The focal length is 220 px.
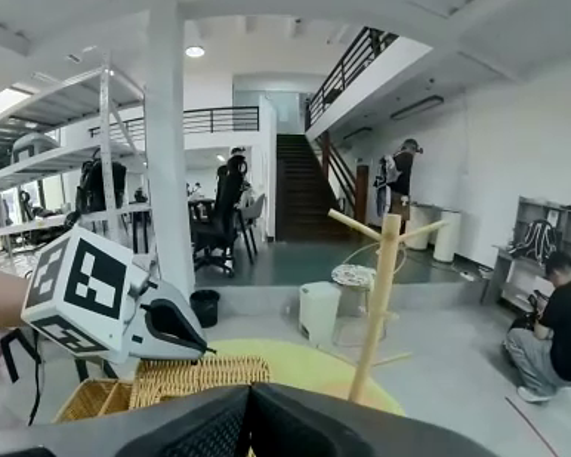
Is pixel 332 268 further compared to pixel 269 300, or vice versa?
pixel 332 268

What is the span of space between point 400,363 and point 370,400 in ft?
4.586

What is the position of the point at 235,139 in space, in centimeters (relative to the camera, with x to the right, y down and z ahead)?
(-141.2, -267.2, 650.9)

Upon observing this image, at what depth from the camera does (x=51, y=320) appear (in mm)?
93

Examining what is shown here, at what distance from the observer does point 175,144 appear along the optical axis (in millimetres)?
1509

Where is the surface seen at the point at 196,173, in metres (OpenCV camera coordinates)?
(-2.869, -1.866, 7.011)

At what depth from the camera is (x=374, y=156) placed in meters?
5.149

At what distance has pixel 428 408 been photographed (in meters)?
0.959

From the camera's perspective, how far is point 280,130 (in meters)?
7.375

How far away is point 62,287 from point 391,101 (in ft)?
15.533

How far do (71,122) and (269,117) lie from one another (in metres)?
2.685

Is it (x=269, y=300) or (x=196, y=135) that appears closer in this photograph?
(x=269, y=300)

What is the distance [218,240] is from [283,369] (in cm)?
172.1

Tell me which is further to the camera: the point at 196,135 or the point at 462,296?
the point at 196,135

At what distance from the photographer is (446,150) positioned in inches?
125.04

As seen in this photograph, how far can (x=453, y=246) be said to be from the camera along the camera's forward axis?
2.776 metres

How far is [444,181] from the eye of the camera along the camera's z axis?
324.0 centimetres

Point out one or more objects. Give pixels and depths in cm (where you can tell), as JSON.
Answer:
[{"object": "person", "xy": [561, 318]}, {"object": "wicker", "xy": [182, 379], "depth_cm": 20.1}]
